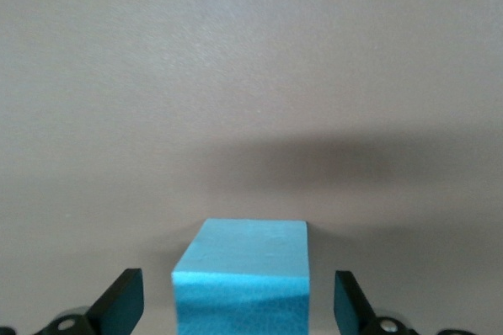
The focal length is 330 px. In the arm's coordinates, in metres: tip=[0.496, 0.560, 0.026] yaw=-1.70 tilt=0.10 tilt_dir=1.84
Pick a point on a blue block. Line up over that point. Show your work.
Blue block: pixel (241, 276)
Where the gripper would land: (241, 278)
Offset right in the picture: about 0.004 m
Offset up in the picture: about 0.015 m
Picture right, in the arm's axes = (cos(yaw), sin(yaw)) = (cos(-1.70), sin(-1.70)) = (-0.129, -0.992)
Picture up, in the arm's axes = (-sin(yaw), cos(yaw)) = (0.992, -0.129)
Move = offset right * picture right + offset up * picture up = 0.004 * (-0.129, -0.992) + 0.015 * (0.992, -0.129) = (0.014, -0.006) m
Goal = tip + move = (0.496, 0.560) + (0.014, -0.006) = (0.510, 0.554) m
Length of the move = sqrt(0.014^2 + (-0.006)^2) = 0.015 m
Lined up before the move (within 0.02 m)? 0.015 < 0.02, so yes
